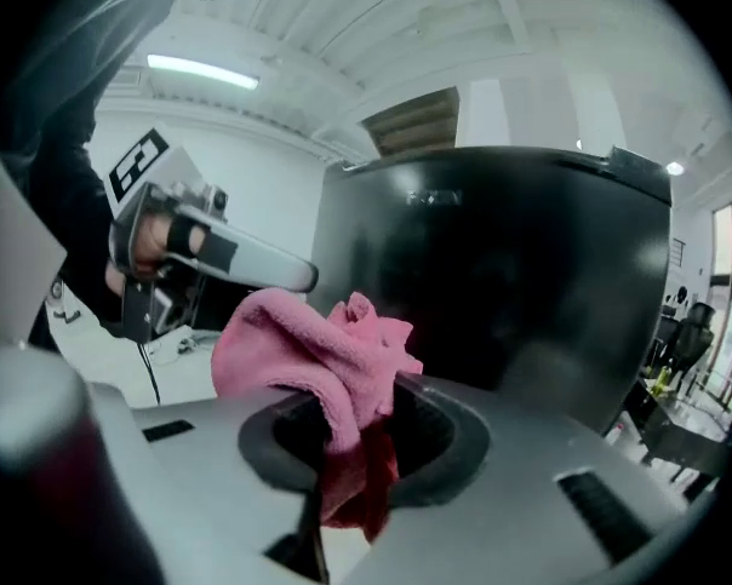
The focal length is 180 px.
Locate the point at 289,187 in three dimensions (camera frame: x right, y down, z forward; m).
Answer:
(-1.352, -1.835, 2.776)

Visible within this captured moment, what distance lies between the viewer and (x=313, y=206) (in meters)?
3.207

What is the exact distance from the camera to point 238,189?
7.380ft

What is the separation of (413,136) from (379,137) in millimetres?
491

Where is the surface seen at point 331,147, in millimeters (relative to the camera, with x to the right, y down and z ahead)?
(-563, -2360, 2451)

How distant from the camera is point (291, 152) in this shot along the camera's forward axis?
254.5 centimetres

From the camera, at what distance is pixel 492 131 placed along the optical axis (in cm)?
131.0

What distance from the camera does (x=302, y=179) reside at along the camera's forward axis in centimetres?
287.7

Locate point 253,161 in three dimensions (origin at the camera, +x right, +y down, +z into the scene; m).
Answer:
(-1.789, -2.058, 2.230)

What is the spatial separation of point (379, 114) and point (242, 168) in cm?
217.7

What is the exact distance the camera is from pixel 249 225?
2.561 metres

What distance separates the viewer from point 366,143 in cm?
231.9

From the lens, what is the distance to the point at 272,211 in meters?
2.738

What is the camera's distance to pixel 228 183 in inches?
83.46

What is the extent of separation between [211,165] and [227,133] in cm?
55.4

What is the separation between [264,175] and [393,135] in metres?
2.098
